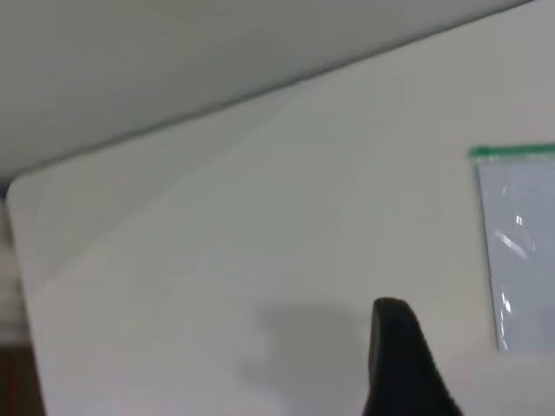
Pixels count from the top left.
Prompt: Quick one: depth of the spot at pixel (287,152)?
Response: approximately 656 mm

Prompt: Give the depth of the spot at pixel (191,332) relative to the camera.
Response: approximately 623 mm

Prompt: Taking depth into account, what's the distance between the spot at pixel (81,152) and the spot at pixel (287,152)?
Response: approximately 265 mm

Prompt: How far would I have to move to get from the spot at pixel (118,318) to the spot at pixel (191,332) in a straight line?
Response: approximately 91 mm

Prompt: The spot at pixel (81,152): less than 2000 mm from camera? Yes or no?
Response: yes

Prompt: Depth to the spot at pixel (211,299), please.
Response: approximately 629 mm

